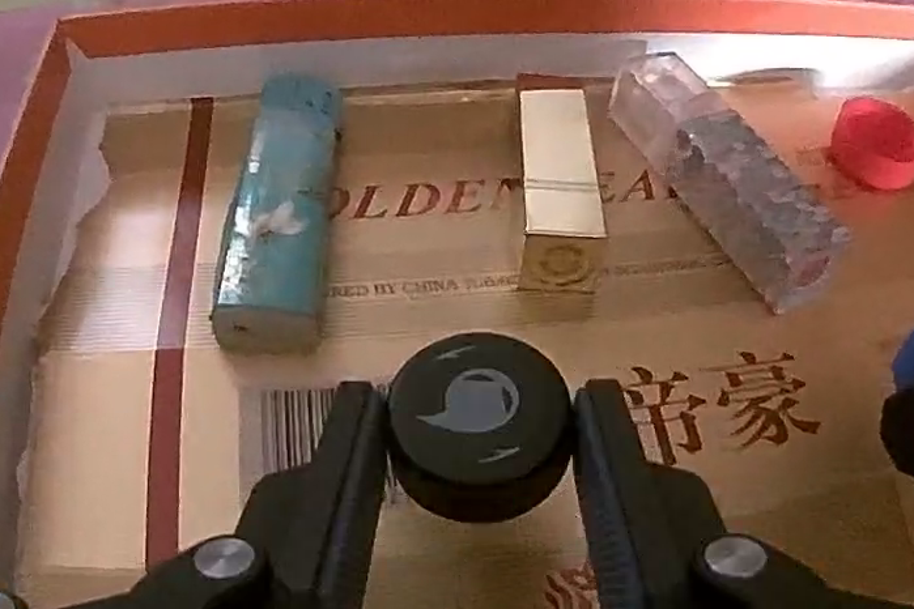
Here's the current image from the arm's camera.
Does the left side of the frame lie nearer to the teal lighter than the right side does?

yes

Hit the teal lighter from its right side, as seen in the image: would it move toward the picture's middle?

no

